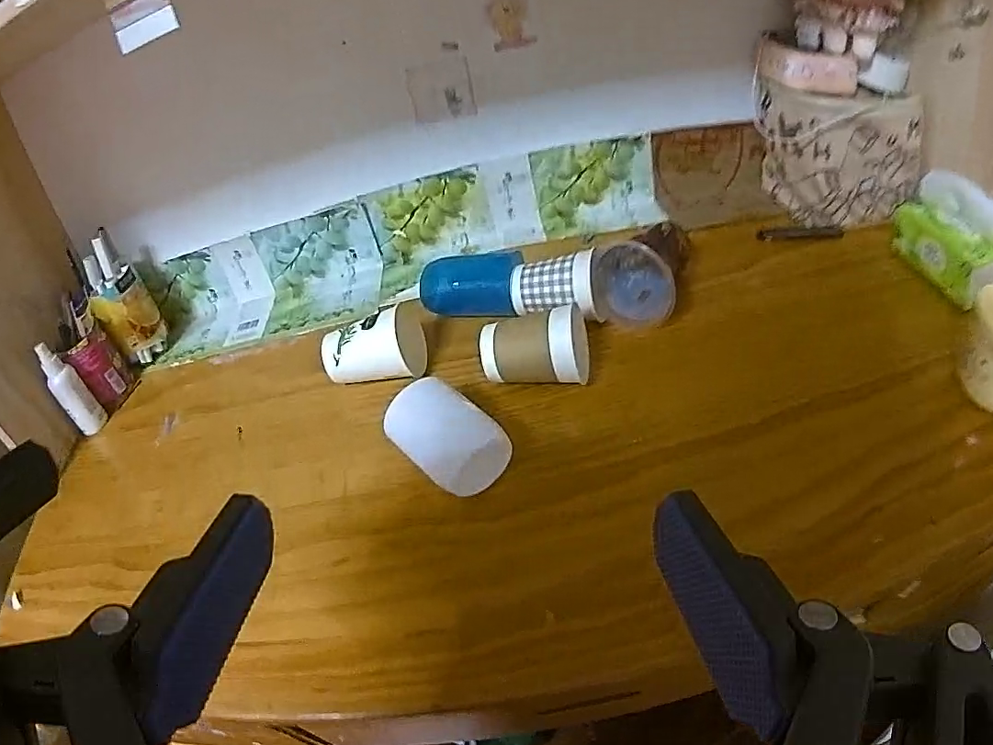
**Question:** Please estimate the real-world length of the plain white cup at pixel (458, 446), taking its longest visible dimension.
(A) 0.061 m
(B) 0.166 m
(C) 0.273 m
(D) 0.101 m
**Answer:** D

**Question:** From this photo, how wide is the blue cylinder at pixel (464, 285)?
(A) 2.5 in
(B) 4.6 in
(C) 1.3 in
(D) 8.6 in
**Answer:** A

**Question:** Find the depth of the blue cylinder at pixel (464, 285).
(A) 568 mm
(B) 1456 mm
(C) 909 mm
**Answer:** A

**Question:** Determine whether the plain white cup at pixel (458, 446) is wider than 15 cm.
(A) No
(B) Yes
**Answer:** A

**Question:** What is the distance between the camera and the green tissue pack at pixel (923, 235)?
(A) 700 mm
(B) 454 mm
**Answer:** B

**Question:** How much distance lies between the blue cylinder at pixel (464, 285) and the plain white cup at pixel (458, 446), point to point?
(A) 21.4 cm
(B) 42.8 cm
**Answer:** A

